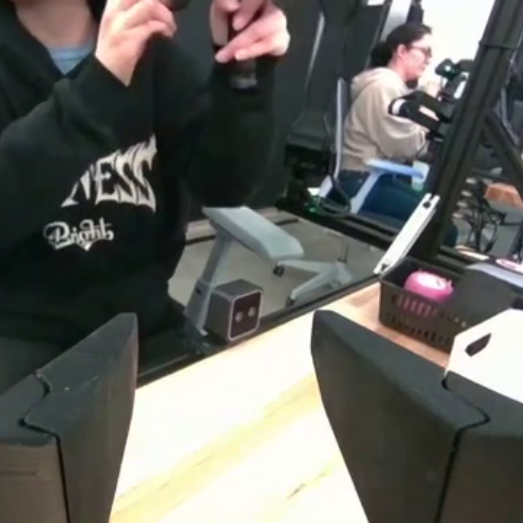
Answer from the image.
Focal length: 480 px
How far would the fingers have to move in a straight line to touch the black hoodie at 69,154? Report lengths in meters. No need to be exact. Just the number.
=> 0.38
